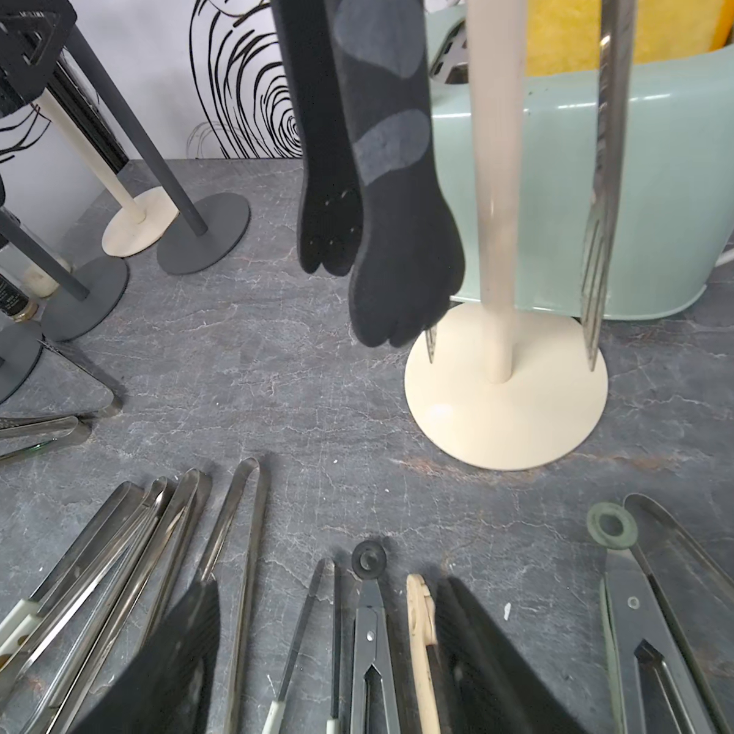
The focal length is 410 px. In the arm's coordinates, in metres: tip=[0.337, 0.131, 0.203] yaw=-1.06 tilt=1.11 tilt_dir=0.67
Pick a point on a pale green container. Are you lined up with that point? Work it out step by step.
Pale green container: pixel (710, 103)
Spot straight below the gripper: (424, 648)
Offset right in the picture ≈ 0.167 m
Offset up in the picture ≈ 0.179 m
Picture right, in the arm's axes = (cos(yaw), sin(yaw)) = (cos(-1.06), sin(-1.06)) = (0.489, -0.872)
Picture up, in the arm's axes = (-sin(yaw), cos(yaw)) = (0.872, 0.489)
Move = offset right × picture right + offset up × picture up = 0.167 × (0.489, -0.872) + 0.179 × (0.872, 0.489) = (0.238, -0.058) m
Goal = tip + move = (0.337, 0.131) + (0.238, -0.058) = (0.575, 0.073) m
Length of the move = √(0.238² + (-0.058)²) = 0.245 m
Lined up (within 0.02 m)? 0.245 ≥ 0.02, so no
